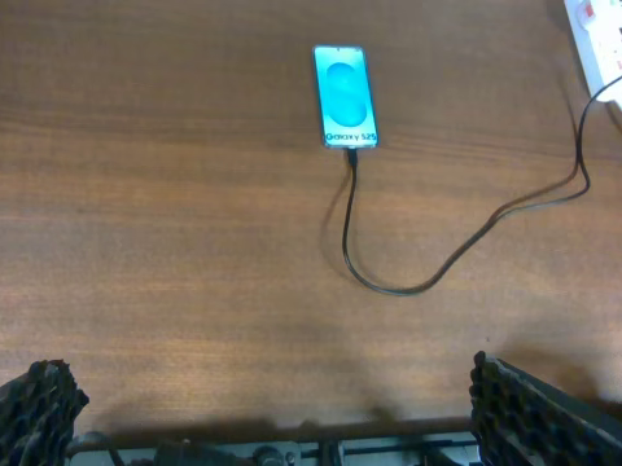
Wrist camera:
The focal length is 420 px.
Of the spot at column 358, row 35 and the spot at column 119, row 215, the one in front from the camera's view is the spot at column 119, row 215.
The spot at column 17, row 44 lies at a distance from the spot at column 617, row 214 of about 31.1 inches.
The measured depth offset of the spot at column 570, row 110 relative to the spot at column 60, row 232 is 8.8 inches.
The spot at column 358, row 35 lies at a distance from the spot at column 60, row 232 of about 17.8 inches.
